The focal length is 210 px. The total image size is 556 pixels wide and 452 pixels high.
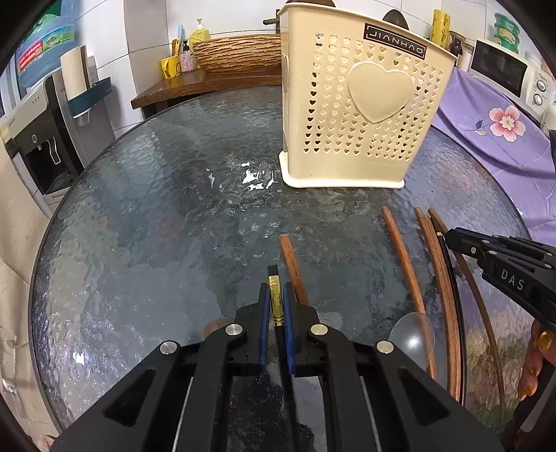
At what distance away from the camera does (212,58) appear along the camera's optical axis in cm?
49.5

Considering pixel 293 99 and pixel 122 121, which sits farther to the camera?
pixel 122 121

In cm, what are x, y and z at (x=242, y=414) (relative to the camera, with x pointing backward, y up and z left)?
(-8.6, -10.1, 1.9)

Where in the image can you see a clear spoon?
[412,336]

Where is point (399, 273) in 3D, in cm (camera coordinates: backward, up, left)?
(-14.2, -3.0, -9.3)

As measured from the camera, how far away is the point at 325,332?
0.075 metres

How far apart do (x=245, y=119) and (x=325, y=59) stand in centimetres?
22.2

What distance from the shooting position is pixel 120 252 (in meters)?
0.148

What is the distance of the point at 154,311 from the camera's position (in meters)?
0.121

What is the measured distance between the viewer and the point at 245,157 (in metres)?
0.226

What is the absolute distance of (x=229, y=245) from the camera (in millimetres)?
155

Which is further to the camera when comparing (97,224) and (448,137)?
(448,137)

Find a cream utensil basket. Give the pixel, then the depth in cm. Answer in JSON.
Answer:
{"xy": [358, 115], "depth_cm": 13.7}

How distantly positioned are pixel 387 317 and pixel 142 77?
968 millimetres

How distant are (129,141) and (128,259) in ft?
0.852

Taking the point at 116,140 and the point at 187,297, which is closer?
the point at 187,297

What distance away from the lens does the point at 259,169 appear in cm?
21.1

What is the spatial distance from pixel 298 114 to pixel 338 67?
4.7 cm

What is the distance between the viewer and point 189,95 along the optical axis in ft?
1.892
